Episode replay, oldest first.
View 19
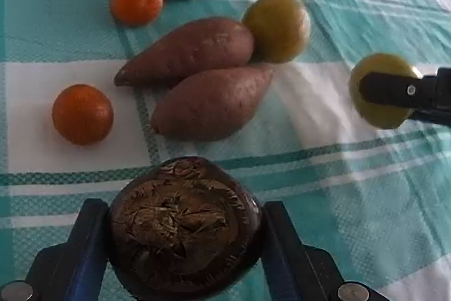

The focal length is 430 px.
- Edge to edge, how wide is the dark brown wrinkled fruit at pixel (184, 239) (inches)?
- Approx. 1.5 inches
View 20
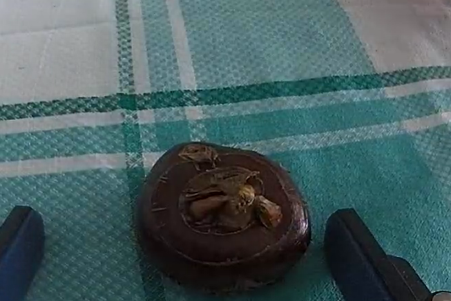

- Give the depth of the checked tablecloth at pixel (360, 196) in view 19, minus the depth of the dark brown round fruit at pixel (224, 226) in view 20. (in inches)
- 5.9 inches
